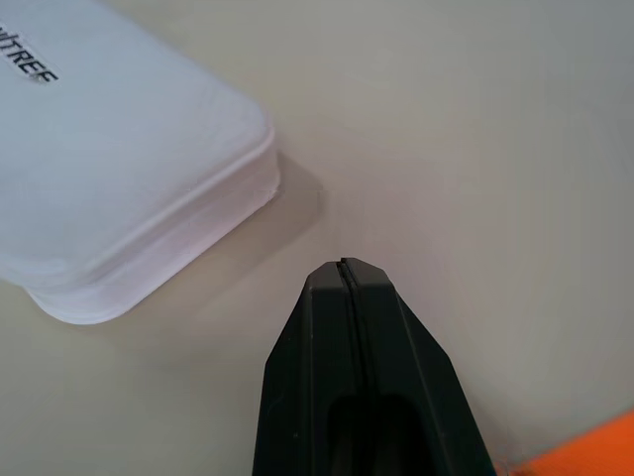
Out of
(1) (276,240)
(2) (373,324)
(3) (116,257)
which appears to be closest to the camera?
(2) (373,324)

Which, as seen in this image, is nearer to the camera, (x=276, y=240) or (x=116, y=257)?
(x=116, y=257)

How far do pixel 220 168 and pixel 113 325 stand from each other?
0.178 ft

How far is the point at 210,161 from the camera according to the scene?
0.10 m

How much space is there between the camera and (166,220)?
9.7 centimetres

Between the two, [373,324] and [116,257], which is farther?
[116,257]

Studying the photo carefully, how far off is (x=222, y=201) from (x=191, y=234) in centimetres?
1.3

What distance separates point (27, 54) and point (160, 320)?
3.90 inches

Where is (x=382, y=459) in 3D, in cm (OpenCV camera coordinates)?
(1.1, 3.4, 5.9)

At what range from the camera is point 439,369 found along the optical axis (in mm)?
61

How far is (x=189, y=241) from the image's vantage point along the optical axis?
11.1cm

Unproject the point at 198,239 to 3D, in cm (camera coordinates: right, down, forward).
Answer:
(-3.3, 0.1, 11.4)

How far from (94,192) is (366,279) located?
70 millimetres

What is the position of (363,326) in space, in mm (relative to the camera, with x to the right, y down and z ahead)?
(9, 15, 65)

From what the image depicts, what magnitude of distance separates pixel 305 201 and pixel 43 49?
101 mm

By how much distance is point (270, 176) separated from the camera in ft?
0.40

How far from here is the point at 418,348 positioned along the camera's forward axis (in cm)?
6.3

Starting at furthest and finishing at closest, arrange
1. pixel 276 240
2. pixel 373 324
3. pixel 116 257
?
pixel 276 240 → pixel 116 257 → pixel 373 324

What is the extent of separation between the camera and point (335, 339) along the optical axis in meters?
0.06

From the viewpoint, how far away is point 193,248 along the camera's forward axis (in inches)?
4.53

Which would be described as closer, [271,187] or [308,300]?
[308,300]

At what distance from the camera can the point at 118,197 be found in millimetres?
96
